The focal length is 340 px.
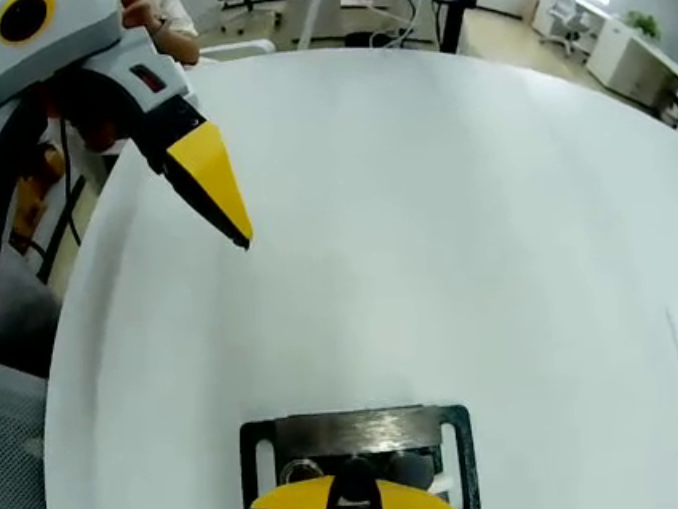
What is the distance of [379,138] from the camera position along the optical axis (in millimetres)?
326

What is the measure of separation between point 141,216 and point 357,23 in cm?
263.2

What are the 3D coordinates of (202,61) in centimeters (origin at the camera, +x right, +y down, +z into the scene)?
(-35.3, -52.8, 74.7)

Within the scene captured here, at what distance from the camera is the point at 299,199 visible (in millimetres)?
282

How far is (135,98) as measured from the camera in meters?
0.115

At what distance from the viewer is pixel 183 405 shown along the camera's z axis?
189 millimetres

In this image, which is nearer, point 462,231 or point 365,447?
point 365,447

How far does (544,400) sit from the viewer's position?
0.605 ft

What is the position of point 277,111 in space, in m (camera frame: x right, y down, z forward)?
(-0.069, -0.165, 0.360)

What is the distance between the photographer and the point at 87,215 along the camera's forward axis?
1.270 metres

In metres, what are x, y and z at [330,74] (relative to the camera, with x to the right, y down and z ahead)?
(-0.012, -0.242, 0.409)

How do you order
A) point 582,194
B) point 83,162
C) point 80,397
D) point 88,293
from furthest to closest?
point 83,162, point 582,194, point 88,293, point 80,397

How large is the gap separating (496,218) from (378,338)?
0.151m

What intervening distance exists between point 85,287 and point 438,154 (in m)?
0.351

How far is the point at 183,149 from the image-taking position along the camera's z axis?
0.114 m

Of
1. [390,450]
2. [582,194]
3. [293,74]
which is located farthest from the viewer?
[293,74]

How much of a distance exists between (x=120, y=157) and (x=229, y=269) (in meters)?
0.244

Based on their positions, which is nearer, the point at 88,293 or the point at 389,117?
the point at 88,293

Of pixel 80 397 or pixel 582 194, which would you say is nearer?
pixel 80 397

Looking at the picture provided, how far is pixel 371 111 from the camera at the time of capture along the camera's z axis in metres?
0.355

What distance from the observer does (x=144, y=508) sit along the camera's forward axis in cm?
14.8

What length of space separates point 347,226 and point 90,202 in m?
1.620

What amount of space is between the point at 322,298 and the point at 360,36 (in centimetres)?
178.8
